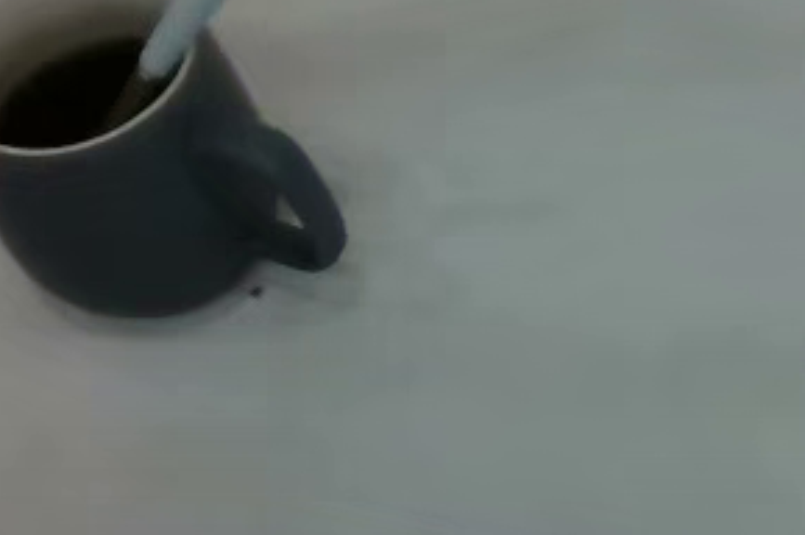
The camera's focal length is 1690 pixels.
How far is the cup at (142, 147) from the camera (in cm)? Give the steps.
True size ≈ 8.9 cm
Edge pixels: (10, 252), (235, 74)
Apparent size = √((235 - 10)² + (252 - 74)²) = 287 px
Distance = focal length × true size / apparent size = 1690 × 8.9 / 287 = 52.4 cm
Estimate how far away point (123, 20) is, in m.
0.512
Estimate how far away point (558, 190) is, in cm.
57.5
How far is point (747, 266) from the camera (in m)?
0.557
